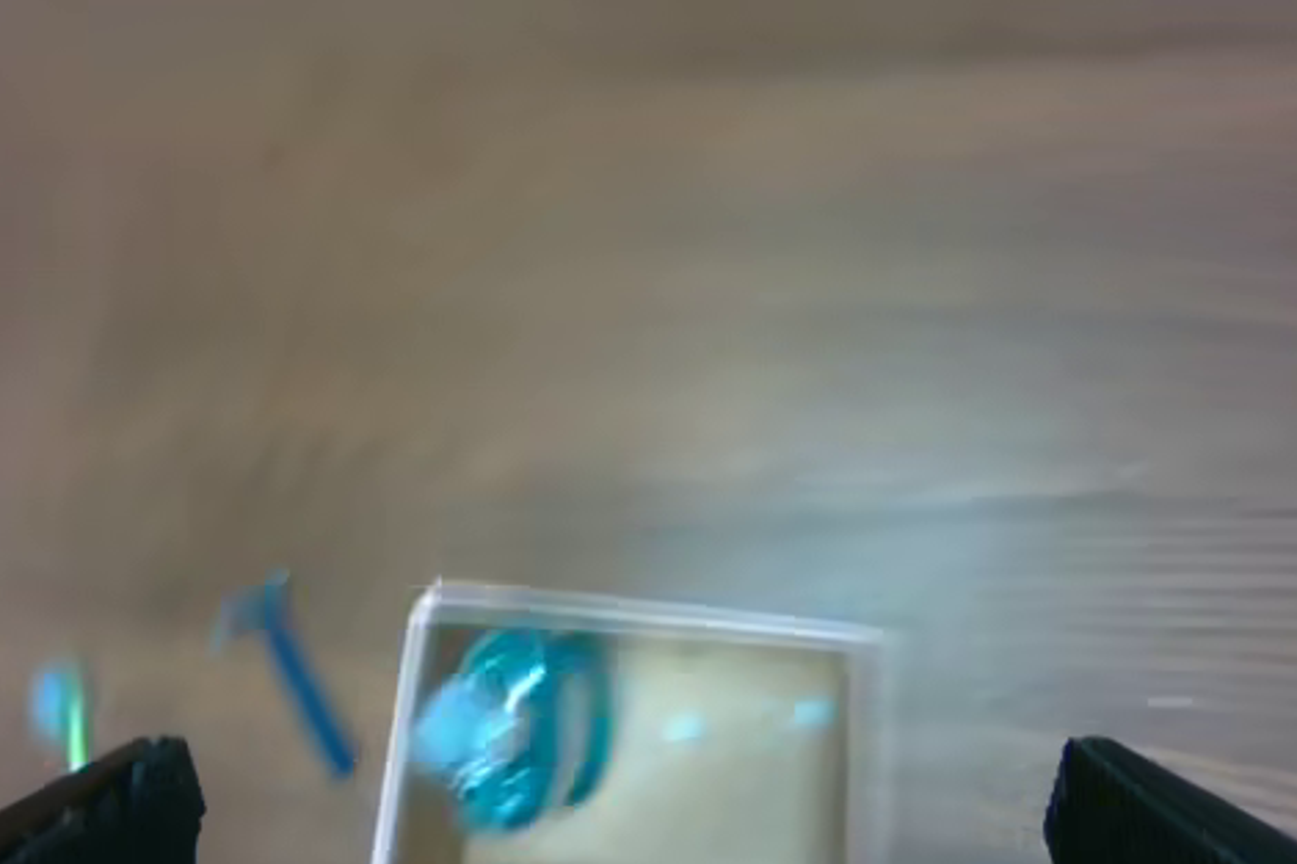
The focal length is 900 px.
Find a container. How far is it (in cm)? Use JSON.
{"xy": [713, 862], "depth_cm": 42.1}
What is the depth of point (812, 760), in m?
0.425
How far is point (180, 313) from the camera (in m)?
0.570
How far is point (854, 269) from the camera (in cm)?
48.9
